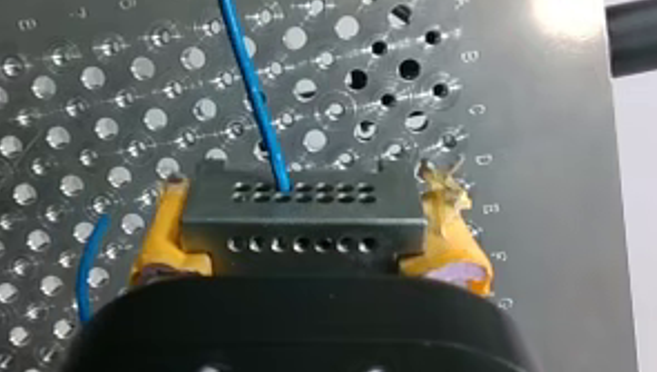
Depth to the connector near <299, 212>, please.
Around 13.0cm.

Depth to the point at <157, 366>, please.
Around 8.1cm.

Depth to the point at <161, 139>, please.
Around 26.1cm.

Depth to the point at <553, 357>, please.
Around 28.1cm.

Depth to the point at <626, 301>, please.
Around 27.4cm.

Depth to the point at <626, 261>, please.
Around 27.0cm.

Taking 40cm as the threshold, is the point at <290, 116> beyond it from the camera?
Nope.

